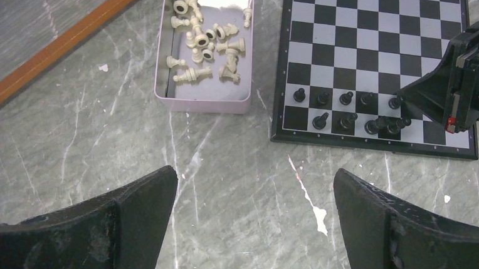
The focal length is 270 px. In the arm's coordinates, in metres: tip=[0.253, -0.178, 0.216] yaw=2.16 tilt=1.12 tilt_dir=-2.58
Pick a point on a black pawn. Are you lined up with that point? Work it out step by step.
Black pawn: at (300, 96)
Going straight down, the gripper lands at: (249, 189)
Error right in the picture: about 0.061 m
Error up in the picture: about 0.120 m
Picture right, in the arm's axes = (cos(yaw), sin(yaw)) = (cos(2.16), sin(2.16)) = (-0.556, 0.831)
Picture up, in the arm's axes = (-sin(yaw), cos(yaw)) = (-0.831, -0.556)
Move = error right * picture right + error up * picture up = 0.061 * (-0.556, 0.831) + 0.120 * (-0.831, -0.556) = (-0.134, -0.016) m
Goal = tip + move = (0.253, -0.178) + (-0.134, -0.016) = (0.119, -0.194) m
Distance to move = sqrt((-0.134)^2 + (-0.016)^2) = 0.135 m
Lined up (within 0.02 m)? 0.135 >= 0.02, so no
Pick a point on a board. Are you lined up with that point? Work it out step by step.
Board: at (366, 36)
Going straight down, the gripper lands at: (249, 189)
Error right in the picture: about 0.159 m
Error up in the picture: about 0.217 m
Picture right, in the arm's axes = (cos(yaw), sin(yaw)) = (cos(2.16), sin(2.16)) = (-0.556, 0.831)
Picture up, in the arm's axes = (-sin(yaw), cos(yaw)) = (-0.831, -0.556)
Move = error right * picture right + error up * picture up = 0.159 * (-0.556, 0.831) + 0.217 * (-0.831, -0.556) = (-0.269, 0.011) m
Goal = tip + move = (0.253, -0.178) + (-0.269, 0.011) = (-0.016, -0.167) m
Distance to move = sqrt((-0.269)^2 + 0.011^2) = 0.269 m
Lined up (within 0.02 m)? 0.269 >= 0.02, so no
